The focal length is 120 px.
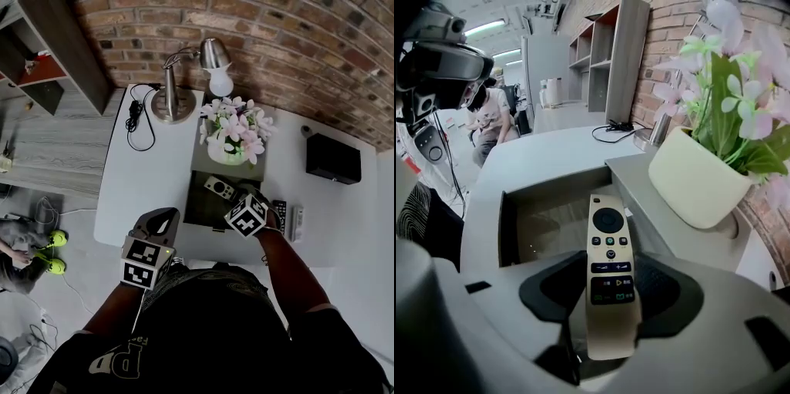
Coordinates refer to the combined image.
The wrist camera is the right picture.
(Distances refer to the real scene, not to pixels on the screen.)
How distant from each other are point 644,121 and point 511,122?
1275mm

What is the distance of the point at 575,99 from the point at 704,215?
4.677ft

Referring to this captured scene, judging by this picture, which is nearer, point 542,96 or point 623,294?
point 623,294

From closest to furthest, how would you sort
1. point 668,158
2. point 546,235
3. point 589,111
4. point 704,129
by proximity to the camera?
point 704,129 < point 668,158 < point 546,235 < point 589,111

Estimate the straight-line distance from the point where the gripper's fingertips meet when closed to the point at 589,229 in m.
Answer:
0.03

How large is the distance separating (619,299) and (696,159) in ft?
0.49

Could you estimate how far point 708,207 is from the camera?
8.3 centimetres

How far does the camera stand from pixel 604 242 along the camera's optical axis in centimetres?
11.4

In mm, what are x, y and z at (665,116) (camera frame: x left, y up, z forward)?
(-197, 229, 248)

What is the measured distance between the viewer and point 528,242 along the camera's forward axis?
14.9cm

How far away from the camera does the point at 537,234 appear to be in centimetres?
15.7

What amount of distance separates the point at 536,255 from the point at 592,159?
22.2 centimetres

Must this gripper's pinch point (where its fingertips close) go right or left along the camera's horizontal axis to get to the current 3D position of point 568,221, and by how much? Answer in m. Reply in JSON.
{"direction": "left", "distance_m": 0.045}

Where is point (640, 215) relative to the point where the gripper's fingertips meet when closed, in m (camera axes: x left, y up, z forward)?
(-0.049, 0.029, 0.027)

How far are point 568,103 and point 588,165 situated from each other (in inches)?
39.59

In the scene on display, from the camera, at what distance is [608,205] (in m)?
0.14

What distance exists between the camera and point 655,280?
0.07 meters

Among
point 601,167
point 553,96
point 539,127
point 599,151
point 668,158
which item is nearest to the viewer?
point 668,158

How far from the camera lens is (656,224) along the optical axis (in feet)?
0.38

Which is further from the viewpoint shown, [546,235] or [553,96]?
[553,96]

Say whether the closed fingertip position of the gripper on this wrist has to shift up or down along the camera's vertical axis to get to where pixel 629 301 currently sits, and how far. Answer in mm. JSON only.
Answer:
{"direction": "down", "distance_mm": 46}

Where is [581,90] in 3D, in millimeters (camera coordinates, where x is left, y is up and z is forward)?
(149, 1074, 940)

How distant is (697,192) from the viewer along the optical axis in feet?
0.29

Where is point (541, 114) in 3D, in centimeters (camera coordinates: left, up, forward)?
(34.6, 52.8, 64.4)

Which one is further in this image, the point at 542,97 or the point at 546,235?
the point at 542,97

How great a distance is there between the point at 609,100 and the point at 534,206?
1.691 feet

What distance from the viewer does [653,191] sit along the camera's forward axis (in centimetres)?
14.1
